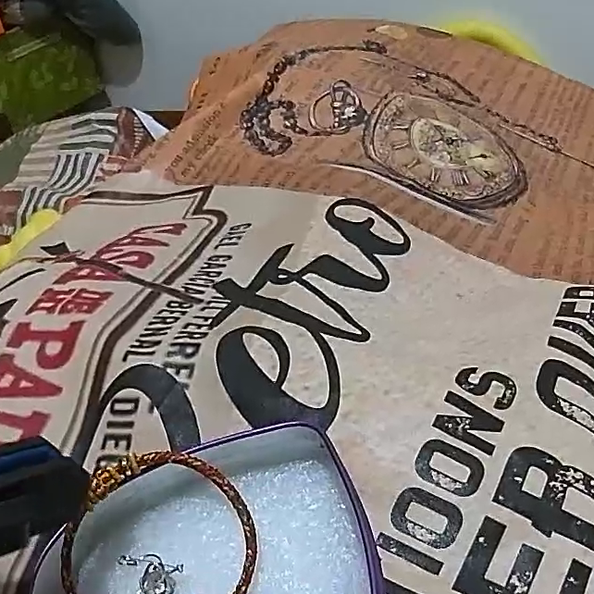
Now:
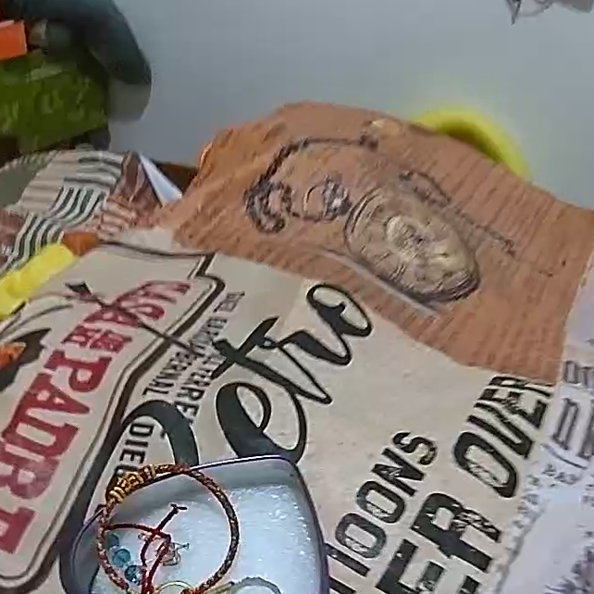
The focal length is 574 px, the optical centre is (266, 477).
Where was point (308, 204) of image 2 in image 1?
[316, 118]
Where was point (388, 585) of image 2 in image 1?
[468, 583]
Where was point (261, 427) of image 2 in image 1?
[278, 383]
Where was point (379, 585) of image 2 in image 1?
[457, 584]
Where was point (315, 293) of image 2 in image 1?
[335, 211]
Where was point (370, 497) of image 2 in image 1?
[434, 462]
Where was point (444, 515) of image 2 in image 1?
[536, 477]
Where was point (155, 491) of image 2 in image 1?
[138, 491]
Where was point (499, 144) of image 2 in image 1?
[518, 51]
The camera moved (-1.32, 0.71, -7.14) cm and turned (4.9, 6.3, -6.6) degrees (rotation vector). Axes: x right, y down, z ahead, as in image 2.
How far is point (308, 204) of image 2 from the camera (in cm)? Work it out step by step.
Match in image 1: (316, 118)
Lens distortion: too large to triangulate
Depth by eye: about 47.3 cm
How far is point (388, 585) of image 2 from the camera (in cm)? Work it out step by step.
Match in image 1: (468, 583)
Lens distortion: too large to triangulate
Depth by eye: about 24.3 cm
